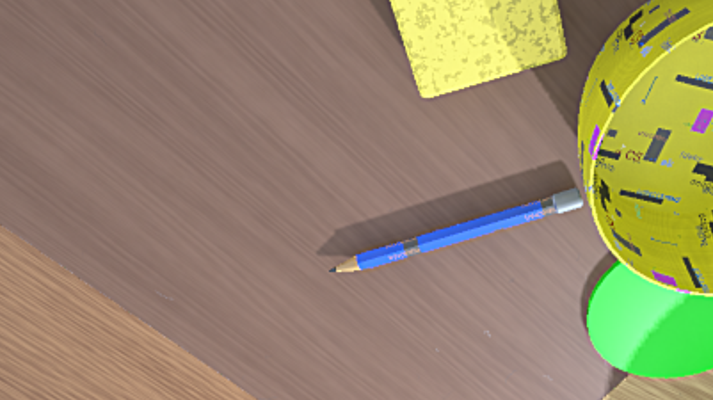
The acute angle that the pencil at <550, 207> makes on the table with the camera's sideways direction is 22°.
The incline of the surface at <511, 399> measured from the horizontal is 0°.
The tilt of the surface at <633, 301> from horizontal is 0°.
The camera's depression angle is 59°.
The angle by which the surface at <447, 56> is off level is 0°.
